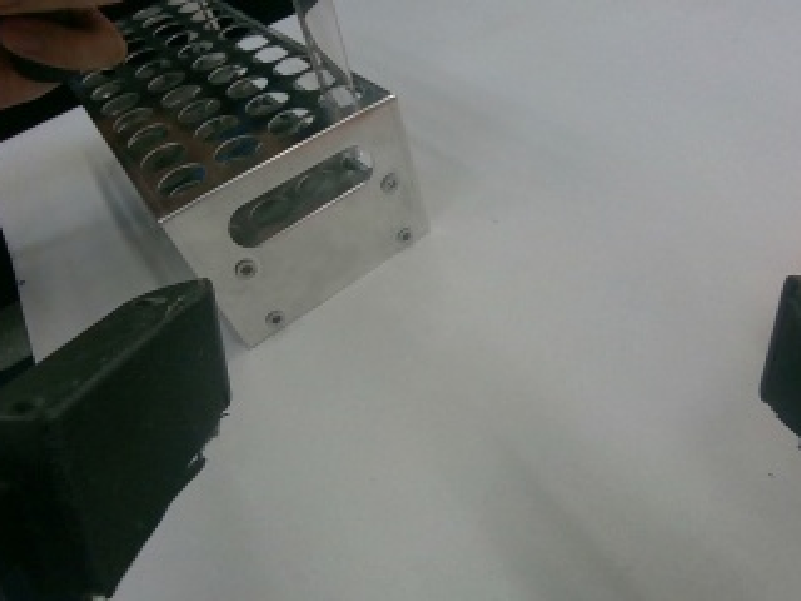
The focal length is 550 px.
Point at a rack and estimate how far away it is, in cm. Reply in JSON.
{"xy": [286, 161], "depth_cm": 20.2}
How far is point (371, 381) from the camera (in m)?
0.216
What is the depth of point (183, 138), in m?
0.220
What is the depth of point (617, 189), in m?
0.267
